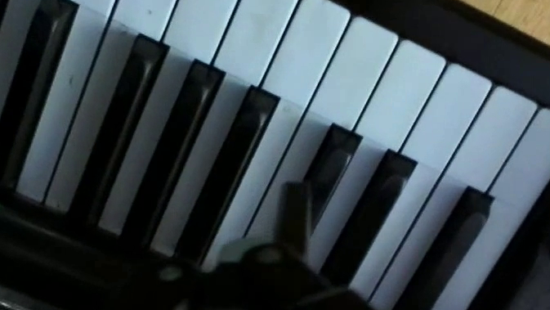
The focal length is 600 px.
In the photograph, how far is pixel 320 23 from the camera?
0.265 metres

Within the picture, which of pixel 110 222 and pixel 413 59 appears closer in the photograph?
pixel 413 59

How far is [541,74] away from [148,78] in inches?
7.22

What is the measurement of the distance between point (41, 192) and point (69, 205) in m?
0.015

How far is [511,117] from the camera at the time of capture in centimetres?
26.7

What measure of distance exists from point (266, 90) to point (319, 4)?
0.152 feet

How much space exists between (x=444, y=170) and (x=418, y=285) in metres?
0.060

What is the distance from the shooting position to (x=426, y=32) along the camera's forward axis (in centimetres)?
27.3

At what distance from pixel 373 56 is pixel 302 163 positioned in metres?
0.061

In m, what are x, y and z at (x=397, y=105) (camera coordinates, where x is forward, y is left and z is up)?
(0.272, -0.056, 0.023)

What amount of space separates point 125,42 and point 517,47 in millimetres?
181

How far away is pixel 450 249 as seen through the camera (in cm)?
28.1

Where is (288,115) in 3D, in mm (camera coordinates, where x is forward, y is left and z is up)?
(280, -7, 18)

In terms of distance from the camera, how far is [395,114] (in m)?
0.273

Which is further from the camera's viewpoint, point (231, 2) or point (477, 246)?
point (477, 246)

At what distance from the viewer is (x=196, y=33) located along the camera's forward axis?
0.887 ft

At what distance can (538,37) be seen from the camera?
1.095 meters

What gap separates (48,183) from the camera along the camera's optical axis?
29.8 cm

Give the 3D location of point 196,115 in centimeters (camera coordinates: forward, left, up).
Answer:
(27.6, 3.5, 1.8)

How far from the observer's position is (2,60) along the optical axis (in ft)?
0.918
